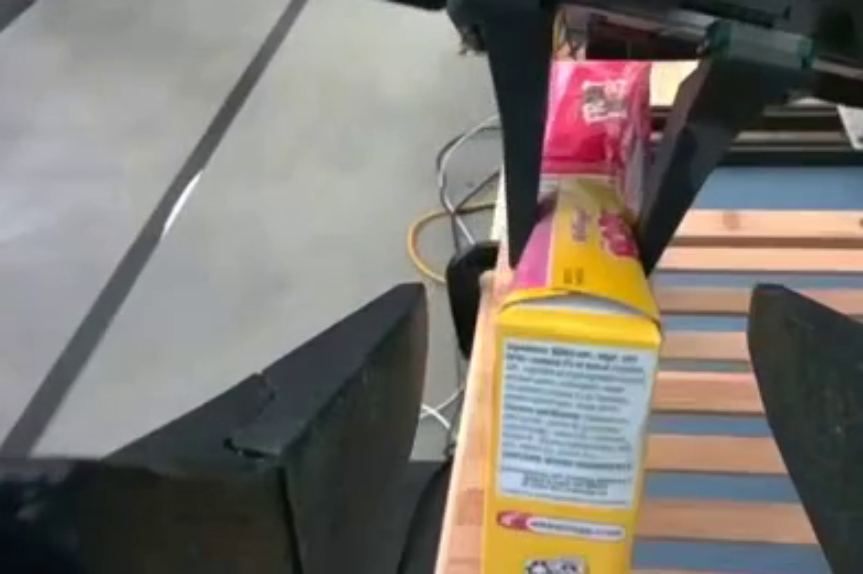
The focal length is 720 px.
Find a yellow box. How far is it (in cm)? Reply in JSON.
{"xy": [580, 322], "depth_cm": 16.8}
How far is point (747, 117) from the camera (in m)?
0.192
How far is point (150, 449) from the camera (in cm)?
6.0
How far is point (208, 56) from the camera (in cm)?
260.5
